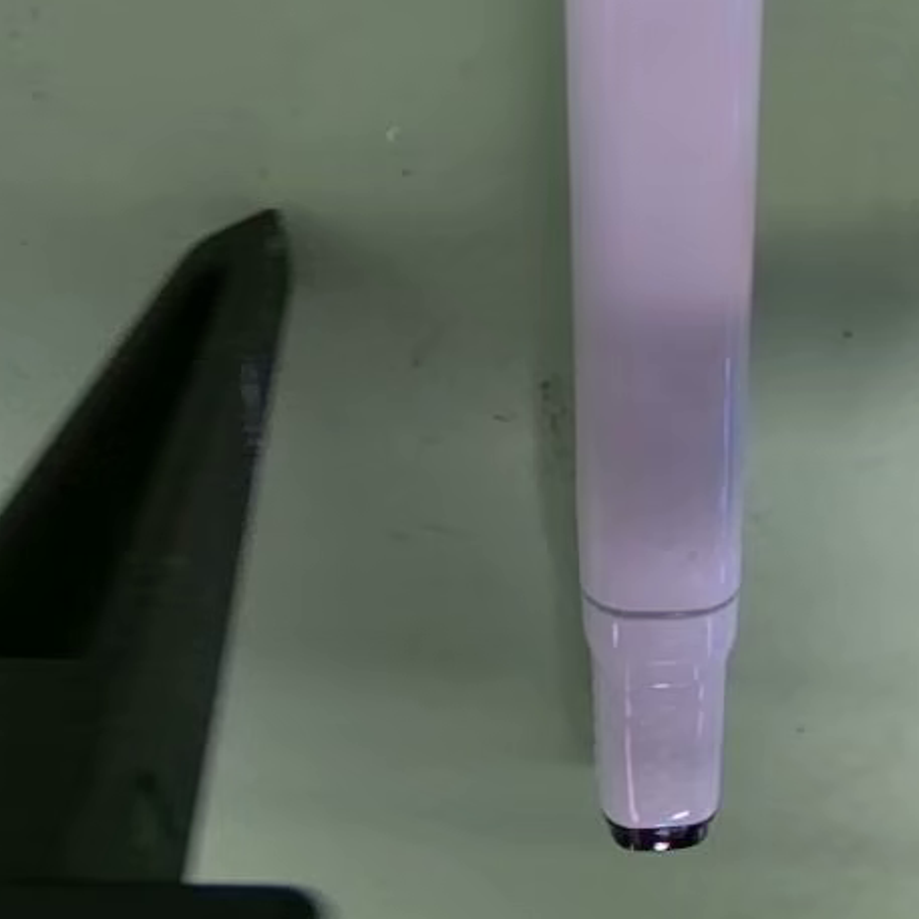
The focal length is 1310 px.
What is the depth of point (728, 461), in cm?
12.0
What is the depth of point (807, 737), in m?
0.154
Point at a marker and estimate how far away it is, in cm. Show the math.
Position in the image: (662, 192)
Opposite edges: (572, 218), (755, 218)
Apparent size = 755 - 572 = 183 px
True size ≈ 1.5 cm
Distance = focal length * true size / apparent size = 1310 * 1.5 / 183 = 10.7 cm
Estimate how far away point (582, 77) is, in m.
0.104
